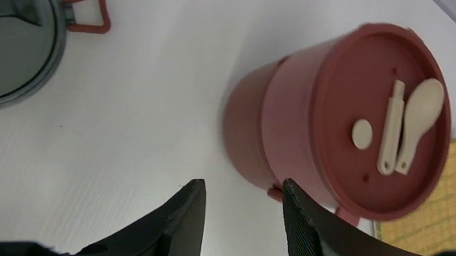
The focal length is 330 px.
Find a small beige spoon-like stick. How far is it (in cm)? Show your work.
Pixel: (425, 103)
Edge pixels: (396, 161), (436, 81)
Apparent size = √((436 − 396)² + (161 − 81)²) = 89 px
Physical size ≈ 7.0 cm
Depth = focal length × physical size / apparent size = 330 × 7.0 / 89 = 26.0 cm
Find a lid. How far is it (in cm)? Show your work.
Pixel: (358, 74)
Edge pixels: (380, 25), (380, 219)
Apparent size = 219 − 25 = 194 px
Physical size ≈ 14.0 cm
Depth = focal length × physical size / apparent size = 330 × 14.0 / 194 = 23.8 cm
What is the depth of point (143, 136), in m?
0.325
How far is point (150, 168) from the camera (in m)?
0.328
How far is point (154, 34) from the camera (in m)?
0.328
